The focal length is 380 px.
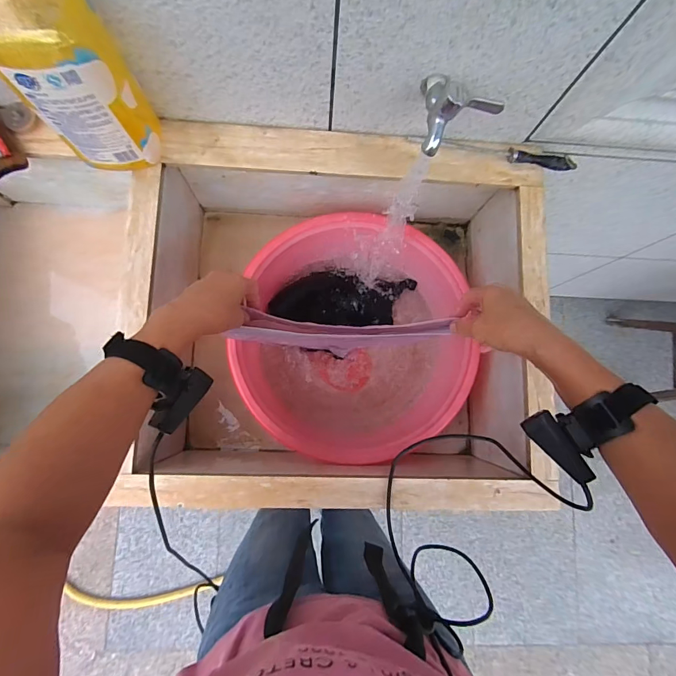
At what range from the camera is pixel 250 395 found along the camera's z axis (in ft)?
1.910

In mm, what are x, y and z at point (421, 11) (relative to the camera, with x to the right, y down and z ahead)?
(84, -329, 386)

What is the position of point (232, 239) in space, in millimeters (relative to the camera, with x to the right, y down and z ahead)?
(-211, -197, 766)

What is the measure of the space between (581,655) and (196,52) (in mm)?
1918

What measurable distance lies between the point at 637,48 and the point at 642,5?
0.140 ft

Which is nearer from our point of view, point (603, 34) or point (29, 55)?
point (29, 55)

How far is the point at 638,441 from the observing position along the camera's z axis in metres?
0.314

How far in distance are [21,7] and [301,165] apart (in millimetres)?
315

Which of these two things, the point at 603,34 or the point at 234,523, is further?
the point at 234,523

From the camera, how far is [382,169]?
556 millimetres

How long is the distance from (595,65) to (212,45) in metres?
0.437

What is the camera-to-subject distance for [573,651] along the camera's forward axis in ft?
4.231

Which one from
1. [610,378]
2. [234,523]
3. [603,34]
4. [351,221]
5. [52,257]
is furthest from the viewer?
[234,523]

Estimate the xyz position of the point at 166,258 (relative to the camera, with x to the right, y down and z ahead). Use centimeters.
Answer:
(-25.2, -11.6, 56.3)

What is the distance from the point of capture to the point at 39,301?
2.573 feet

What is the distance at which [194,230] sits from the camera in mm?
694

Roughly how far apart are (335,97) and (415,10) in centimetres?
14.4

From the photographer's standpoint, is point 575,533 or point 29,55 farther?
point 575,533

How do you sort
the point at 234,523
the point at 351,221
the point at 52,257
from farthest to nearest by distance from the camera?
the point at 234,523, the point at 52,257, the point at 351,221

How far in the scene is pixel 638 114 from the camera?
1.660ft

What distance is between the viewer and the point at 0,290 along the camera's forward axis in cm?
72.1

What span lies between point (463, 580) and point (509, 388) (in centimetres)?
100.6

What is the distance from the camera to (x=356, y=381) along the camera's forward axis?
0.712 meters
